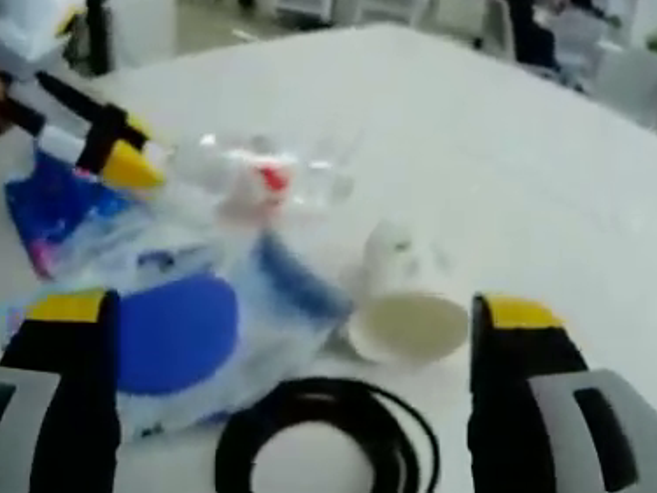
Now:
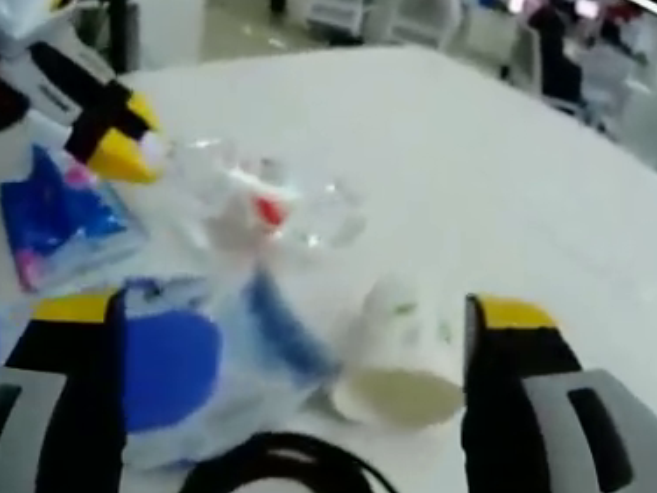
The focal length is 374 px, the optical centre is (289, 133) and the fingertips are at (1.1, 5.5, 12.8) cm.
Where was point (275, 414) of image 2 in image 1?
[298, 359]
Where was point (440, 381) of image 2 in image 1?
[445, 304]
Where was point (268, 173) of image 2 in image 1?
[261, 148]
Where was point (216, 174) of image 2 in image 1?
[214, 161]
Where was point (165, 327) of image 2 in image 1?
[181, 293]
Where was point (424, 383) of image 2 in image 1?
[431, 308]
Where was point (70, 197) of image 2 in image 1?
[79, 184]
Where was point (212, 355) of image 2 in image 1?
[230, 313]
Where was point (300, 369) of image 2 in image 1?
[314, 313]
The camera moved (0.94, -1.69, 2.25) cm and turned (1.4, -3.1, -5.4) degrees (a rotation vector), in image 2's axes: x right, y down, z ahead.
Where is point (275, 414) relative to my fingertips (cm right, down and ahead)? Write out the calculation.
Same point in image 1: (298, 359)
Lens distortion: too large to triangulate
Depth by eye ≈ 15.0 cm
Right of the camera ≈ -0.7 cm
Down from the camera ≈ 14.3 cm
Offset = (right, down, depth) - fingertips = (-0.7, 14.3, 15.0) - (1.1, 5.5, 12.8) = (-1.8, 8.8, 2.2) cm
If I closed now, would that point be between the fingertips? no
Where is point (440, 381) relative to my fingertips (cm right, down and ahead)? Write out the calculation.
Same point in image 1: (445, 304)
Lens distortion: too large to triangulate
Depth by eye ≈ 13.6 cm
Right of the camera ≈ 7.1 cm
Down from the camera ≈ 11.7 cm
Offset = (right, down, depth) - fingertips = (7.1, 11.7, 13.6) - (1.1, 5.5, 12.8) = (6.0, 6.2, 0.8) cm
If I closed now, would that point be between the fingertips? no
